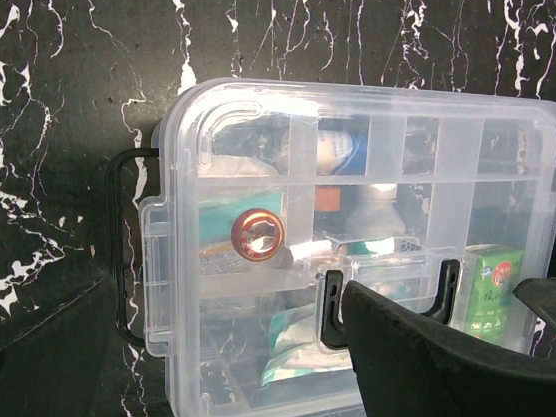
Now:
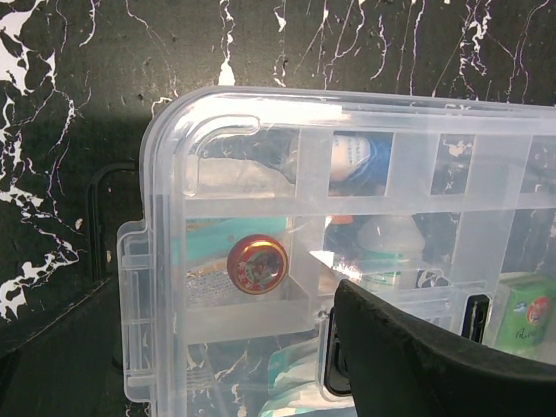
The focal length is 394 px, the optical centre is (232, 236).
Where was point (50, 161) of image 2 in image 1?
[31, 164]
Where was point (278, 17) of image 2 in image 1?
[230, 19]
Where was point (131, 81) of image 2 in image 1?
[100, 86]
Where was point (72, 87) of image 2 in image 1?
[46, 95]
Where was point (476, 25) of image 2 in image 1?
[413, 14]
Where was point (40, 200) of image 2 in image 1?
[24, 202]
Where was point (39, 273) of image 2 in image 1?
[28, 271]
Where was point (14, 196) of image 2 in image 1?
[0, 199]
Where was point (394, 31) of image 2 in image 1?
[338, 24]
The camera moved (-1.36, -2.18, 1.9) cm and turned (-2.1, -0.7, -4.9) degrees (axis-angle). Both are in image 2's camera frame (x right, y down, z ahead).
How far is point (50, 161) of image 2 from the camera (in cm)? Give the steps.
In image 1: (31, 164)
Lens distortion: small
With the camera's turn undone = (31, 164) rotated by (2.1, 0.7, 4.9) degrees = (43, 133)
Shift in y = 133 - 161 = -28 px
Pixels from centre = 133 - 236 = -103 px
Depth = (focal length * move down - pixels from centre * move ahead) / shift = (394 * (-2.18) - (-103) * 1.9) / (-28) = (-858.92 - (-195.7)) / (-28) = -663.22 / (-28) = 23.7 cm
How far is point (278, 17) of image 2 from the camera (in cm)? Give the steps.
In image 1: (230, 19)
Lens distortion: small
With the camera's turn undone = (230, 19) rotated by (2.1, 0.7, 4.9) degrees = (254, 1)
Shift in x = 254 - 278 = -24 px
Pixels from centre = 254 - 232 = 22 px
Depth = (focal length * move right - pixels from centre * move ahead) / shift = (394 * (-1.36) - 22 * 1.9) / (-24) = (-535.84 - 41.8) / (-24) = -577.64 / (-24) = 24.1 cm
